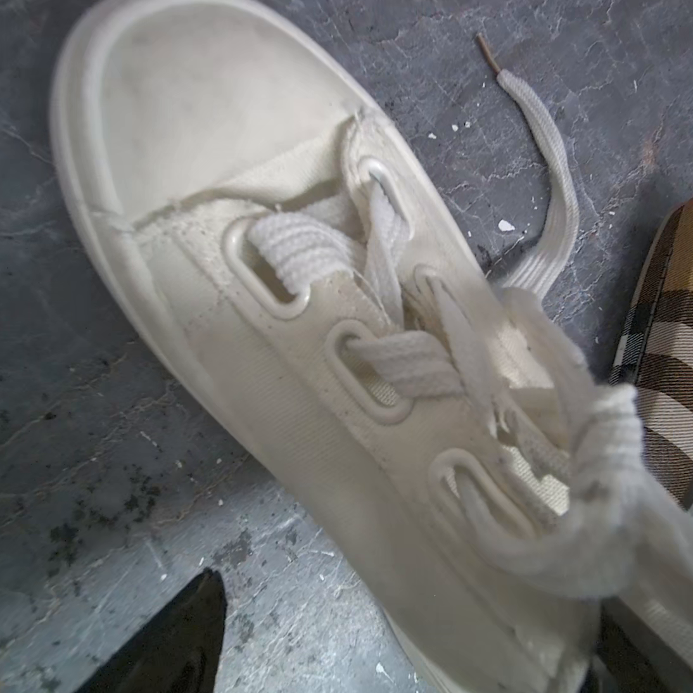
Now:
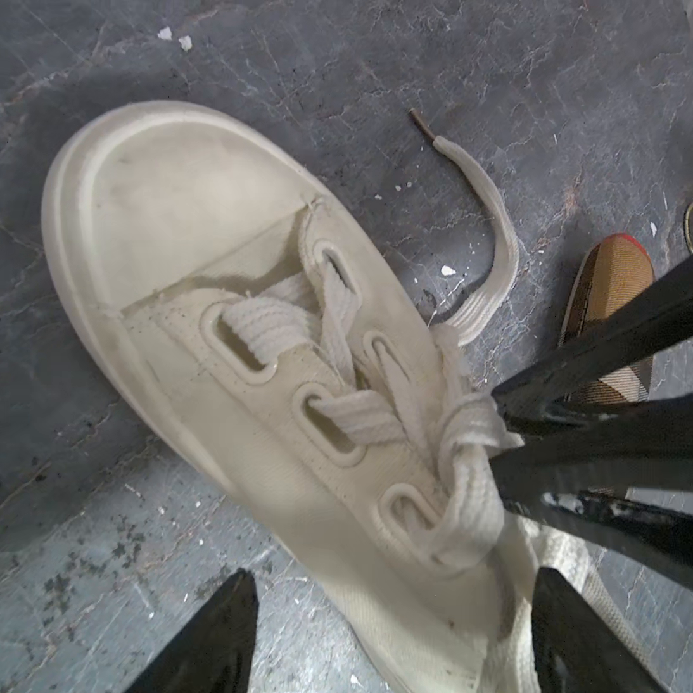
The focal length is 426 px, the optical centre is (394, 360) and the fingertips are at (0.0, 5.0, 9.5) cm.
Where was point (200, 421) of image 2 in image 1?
[218, 360]
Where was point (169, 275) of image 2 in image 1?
[187, 181]
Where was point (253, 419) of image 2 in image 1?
[279, 359]
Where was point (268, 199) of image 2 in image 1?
[307, 103]
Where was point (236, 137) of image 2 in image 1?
[272, 27]
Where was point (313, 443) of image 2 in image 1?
[348, 392]
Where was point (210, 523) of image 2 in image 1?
[231, 483]
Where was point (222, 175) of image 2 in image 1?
[253, 66]
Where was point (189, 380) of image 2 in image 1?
[207, 309]
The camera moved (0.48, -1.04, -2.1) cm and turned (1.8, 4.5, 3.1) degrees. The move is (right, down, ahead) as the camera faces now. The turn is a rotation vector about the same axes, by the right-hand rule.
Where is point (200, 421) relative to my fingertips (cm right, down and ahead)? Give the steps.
Same point in image 1: (218, 360)
Lens distortion: small, but non-square pixels can throw off triangulation
Estimated depth ≈ 11.4 cm
Right of the camera = (x - centre x) · depth / focal length = (200 - 394) · 11.4 / 426 = -5.2 cm
Down from the camera = (y - centre y) · depth / focal length = (421 - 360) · 11.4 / 426 = 1.6 cm
From the fingertips = (right, down, depth) - fingertips = (-5.2, 1.6, 11.4) - (0.0, 5.0, 9.5) = (-5.2, -3.4, 1.9) cm
Would the fingertips close on that exact spot? no
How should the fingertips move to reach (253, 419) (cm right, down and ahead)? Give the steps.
Same point in image 1: (279, 359)
Lens distortion: small, but non-square pixels can throw off triangulation
Estimated depth ≈ 11.2 cm
Right of the camera = (x - centre x) · depth / focal length = (253 - 394) · 11.2 / 426 = -3.7 cm
Down from the camera = (y - centre y) · depth / focal length = (419 - 360) · 11.2 / 426 = 1.6 cm
From the fingertips = (right, down, depth) - fingertips = (-3.7, 1.6, 11.2) - (0.0, 5.0, 9.5) = (-3.7, -3.4, 1.7) cm
Would the fingertips close on that exact spot? no
